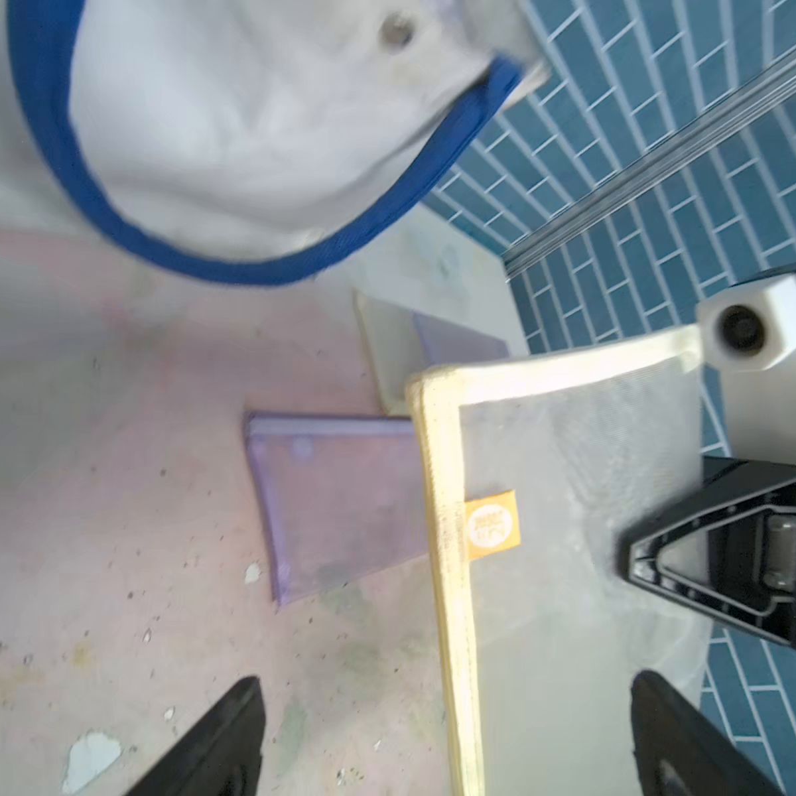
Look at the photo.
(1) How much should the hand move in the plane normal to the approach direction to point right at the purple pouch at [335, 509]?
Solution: Left: 8.3 cm, then down: 11.4 cm.
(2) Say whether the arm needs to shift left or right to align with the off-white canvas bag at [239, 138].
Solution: Left.
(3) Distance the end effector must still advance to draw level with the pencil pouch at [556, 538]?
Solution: About 5.8 cm.
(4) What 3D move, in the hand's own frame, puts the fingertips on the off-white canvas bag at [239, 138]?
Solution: Left: 8.5 cm, then up: 10.3 cm, then forward: 14.9 cm.
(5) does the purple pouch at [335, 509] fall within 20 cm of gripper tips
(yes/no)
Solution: No.
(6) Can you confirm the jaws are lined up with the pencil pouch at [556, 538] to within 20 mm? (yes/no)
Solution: No.
